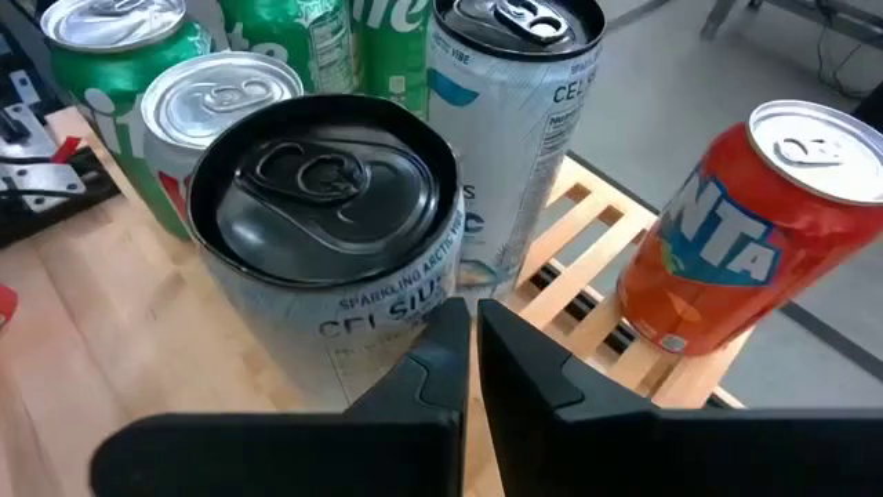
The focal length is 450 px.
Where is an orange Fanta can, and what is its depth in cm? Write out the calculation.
Location: (730, 236)
Edges: (702, 155), (799, 292)
Apparent span = sqrt((799 - 702)**2 + (292 - 155)**2) = 168 px
Real span ~ 6.6 cm
Depth = focal length * real span / apparent span = 450 * 6.6 / 168 = 17.7 cm
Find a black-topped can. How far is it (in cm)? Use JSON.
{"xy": [373, 325], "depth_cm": 9.7}
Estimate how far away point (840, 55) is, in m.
2.17
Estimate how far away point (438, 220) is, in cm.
9.9
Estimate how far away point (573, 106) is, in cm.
14.1
